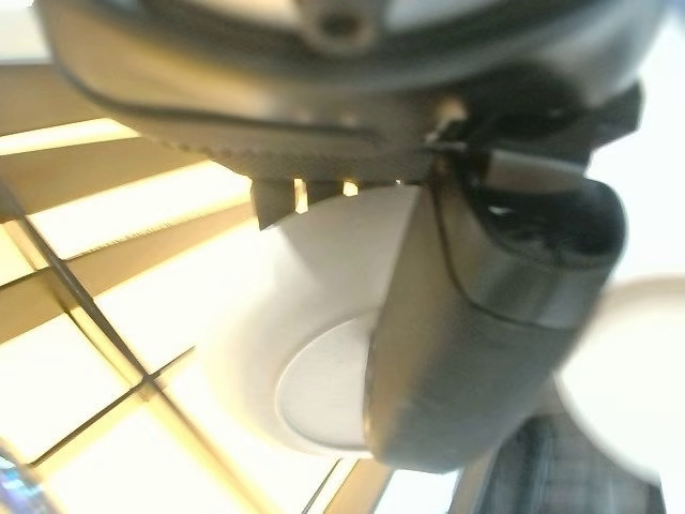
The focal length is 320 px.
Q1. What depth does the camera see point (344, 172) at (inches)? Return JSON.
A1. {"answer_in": 3.0}

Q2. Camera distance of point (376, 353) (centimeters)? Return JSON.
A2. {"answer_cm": 9.3}

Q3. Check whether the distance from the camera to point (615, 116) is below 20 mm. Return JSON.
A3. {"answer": false}

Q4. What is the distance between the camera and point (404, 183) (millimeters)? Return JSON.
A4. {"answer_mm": 88}

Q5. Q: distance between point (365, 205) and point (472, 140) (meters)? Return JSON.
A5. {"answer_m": 0.044}

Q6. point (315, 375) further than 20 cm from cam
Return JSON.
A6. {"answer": false}

